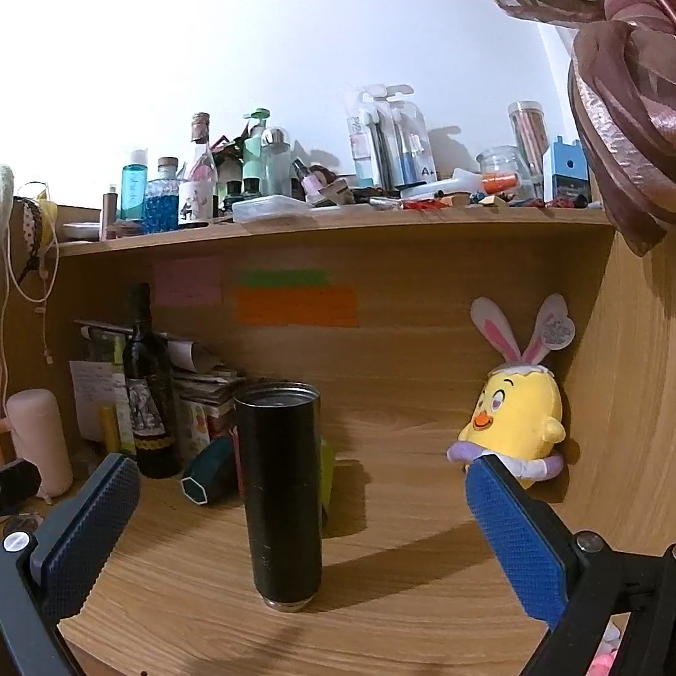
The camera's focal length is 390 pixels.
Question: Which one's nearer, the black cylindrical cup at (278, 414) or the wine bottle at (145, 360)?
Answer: black cylindrical cup

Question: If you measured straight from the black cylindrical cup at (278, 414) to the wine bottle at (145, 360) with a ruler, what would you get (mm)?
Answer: 342

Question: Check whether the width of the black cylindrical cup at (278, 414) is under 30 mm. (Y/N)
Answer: N

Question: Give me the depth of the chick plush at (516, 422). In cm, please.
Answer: 42.3

